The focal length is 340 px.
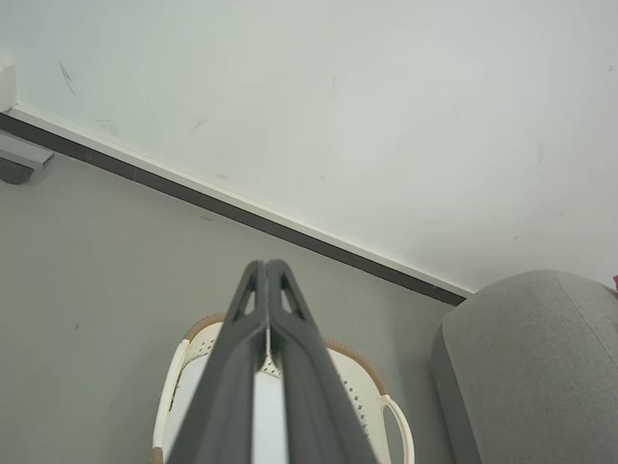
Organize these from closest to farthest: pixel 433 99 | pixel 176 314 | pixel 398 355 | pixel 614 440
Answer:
pixel 614 440 < pixel 176 314 < pixel 433 99 < pixel 398 355

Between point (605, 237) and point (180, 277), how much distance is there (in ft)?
3.19

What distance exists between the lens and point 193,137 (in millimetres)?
679

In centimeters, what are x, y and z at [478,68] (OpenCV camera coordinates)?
(28.8, -28.1, 61.9)

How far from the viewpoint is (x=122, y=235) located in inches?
24.34

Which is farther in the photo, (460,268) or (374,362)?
(460,268)

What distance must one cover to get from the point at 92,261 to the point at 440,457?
0.73 m

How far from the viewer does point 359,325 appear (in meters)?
0.78

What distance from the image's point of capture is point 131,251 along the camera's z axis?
0.60 m

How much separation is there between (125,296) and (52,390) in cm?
17.9

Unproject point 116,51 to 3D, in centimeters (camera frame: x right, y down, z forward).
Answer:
(-34.8, -33.2, 56.9)

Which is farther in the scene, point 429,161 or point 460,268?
point 460,268

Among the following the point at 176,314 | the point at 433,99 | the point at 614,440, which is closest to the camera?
the point at 614,440

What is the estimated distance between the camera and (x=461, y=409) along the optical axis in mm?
606

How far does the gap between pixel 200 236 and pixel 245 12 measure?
43.3 centimetres

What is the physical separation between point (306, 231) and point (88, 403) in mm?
565

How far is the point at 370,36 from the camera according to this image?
0.58 m

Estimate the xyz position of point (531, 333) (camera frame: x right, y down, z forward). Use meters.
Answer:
(0.344, 0.158, 0.558)

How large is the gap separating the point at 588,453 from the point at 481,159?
0.51 metres

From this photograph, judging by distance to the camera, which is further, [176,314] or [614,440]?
[176,314]

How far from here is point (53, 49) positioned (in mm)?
559

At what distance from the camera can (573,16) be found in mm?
575

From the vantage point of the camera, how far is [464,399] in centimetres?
60.5
